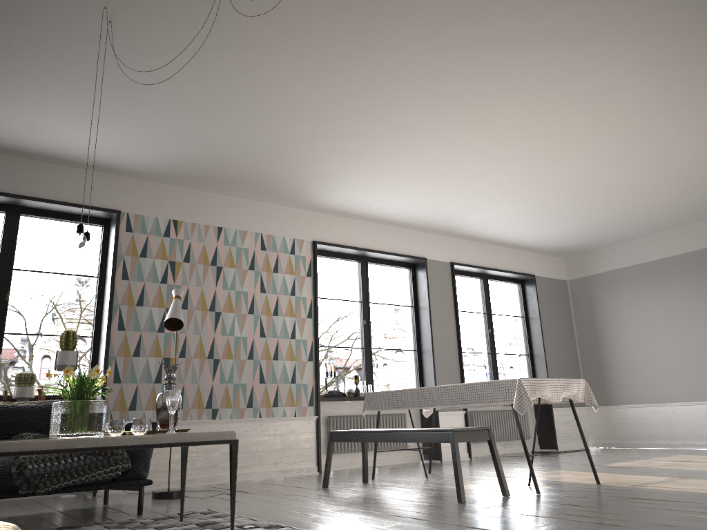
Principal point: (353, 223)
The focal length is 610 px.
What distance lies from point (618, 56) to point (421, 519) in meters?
3.44

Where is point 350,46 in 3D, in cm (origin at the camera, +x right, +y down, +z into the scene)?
(-2, -122, 422)

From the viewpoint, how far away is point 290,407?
261 inches

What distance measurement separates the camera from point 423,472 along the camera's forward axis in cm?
628

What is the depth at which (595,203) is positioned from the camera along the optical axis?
762 centimetres

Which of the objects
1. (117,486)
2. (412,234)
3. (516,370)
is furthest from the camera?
(516,370)

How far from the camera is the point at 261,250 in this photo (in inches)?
274

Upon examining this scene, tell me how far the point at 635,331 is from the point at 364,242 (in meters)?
4.48

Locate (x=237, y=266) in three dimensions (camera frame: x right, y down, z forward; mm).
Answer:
(-1275, 472, 6735)

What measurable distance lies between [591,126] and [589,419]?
18.9 ft

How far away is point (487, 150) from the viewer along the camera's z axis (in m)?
5.98

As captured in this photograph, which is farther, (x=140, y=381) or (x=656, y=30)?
(x=140, y=381)

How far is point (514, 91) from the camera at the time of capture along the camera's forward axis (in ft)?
16.1

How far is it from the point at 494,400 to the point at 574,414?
772 millimetres

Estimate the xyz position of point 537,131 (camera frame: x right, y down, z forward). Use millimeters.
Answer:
(1691, -844, 5612)

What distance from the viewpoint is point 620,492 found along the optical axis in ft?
13.7

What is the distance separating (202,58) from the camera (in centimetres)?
429

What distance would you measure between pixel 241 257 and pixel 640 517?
467 cm

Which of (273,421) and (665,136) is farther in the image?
(273,421)

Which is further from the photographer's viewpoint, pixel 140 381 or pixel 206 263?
pixel 206 263

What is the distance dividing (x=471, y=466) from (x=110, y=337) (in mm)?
4041

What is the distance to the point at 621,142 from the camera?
5.92 m

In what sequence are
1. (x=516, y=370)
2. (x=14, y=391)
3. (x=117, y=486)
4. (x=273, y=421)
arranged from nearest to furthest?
(x=117, y=486)
(x=14, y=391)
(x=273, y=421)
(x=516, y=370)
